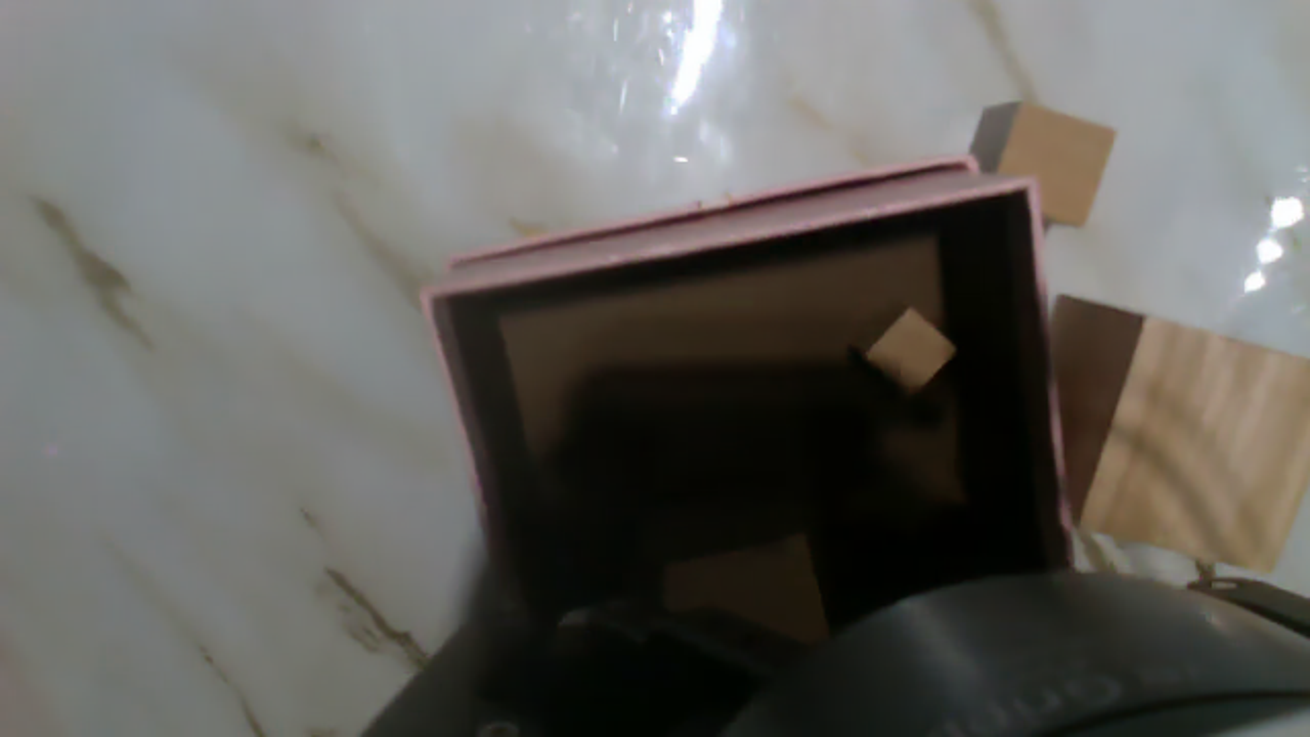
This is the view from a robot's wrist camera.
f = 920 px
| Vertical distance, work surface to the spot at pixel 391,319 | 0 mm |
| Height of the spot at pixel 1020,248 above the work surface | 69 mm |
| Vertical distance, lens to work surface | 298 mm |
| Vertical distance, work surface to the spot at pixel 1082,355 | 29 mm |
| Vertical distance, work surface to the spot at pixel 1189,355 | 57 mm |
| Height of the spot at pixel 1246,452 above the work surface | 57 mm |
